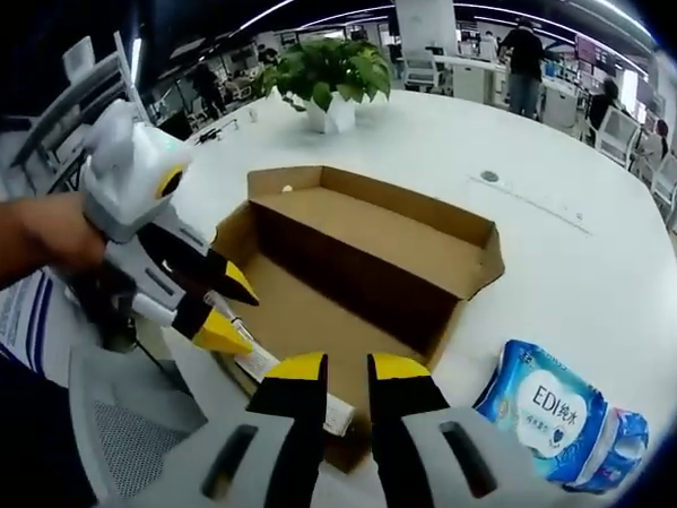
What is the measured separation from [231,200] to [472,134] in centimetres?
64.8

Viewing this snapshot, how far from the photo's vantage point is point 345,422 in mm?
144

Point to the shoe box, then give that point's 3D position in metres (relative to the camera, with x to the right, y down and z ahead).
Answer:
(355, 276), at (0.018, 0.024, 0.250)

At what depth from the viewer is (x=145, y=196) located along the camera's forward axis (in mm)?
107

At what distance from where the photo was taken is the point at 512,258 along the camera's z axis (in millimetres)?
266

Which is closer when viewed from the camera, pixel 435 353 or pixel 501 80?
pixel 435 353

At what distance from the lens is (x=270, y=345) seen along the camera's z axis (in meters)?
0.26

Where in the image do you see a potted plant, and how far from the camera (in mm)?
(327,79), 469 mm

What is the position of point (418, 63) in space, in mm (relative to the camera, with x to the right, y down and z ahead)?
(1030, -2472, 2235)

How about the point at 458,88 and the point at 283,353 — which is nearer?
the point at 283,353

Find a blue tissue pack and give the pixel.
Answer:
(553,411)

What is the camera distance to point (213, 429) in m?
0.05

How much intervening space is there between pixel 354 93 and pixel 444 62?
2.87 metres

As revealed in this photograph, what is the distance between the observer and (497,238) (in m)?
0.20

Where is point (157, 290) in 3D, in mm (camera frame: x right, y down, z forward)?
(-118, 24, 121)

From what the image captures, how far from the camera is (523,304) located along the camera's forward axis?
0.22m

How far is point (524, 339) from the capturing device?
19.6 cm

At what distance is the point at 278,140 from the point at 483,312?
0.72 meters

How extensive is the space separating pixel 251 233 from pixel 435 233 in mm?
258

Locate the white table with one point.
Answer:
(570, 254)
